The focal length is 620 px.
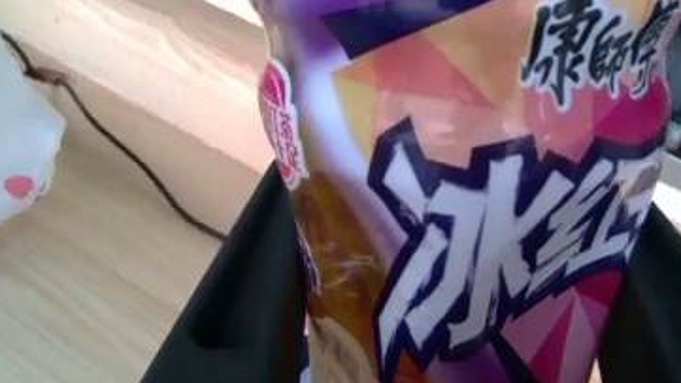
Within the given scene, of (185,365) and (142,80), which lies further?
(142,80)

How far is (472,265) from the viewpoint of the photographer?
0.077 meters

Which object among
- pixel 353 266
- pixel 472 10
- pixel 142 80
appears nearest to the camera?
pixel 472 10

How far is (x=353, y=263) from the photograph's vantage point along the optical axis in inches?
3.29

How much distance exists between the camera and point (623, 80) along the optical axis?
0.069 meters

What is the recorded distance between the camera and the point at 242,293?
0.089 meters

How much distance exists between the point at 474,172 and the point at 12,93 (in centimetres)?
41.7

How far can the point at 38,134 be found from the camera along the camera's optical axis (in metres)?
0.424

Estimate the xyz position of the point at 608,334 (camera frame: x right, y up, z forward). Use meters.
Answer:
(0.043, -0.023, 0.094)

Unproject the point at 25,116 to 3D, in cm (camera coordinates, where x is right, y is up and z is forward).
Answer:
(-20.5, 5.0, 41.8)

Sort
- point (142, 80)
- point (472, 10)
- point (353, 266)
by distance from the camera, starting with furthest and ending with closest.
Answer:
point (142, 80) > point (353, 266) > point (472, 10)

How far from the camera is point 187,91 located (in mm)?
631

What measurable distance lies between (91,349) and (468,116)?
35.5cm

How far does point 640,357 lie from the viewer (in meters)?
0.081

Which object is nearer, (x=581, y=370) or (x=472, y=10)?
(x=472, y=10)

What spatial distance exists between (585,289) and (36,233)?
1.454ft

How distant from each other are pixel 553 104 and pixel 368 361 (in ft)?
0.152

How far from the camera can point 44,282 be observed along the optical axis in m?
0.409

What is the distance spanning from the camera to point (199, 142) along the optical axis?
63.0 centimetres

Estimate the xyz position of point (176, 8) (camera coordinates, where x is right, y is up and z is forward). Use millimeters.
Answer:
(-159, 180, 613)

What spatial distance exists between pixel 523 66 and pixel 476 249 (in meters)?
0.024

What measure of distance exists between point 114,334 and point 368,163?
353 millimetres

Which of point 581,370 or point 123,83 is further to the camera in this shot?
point 123,83
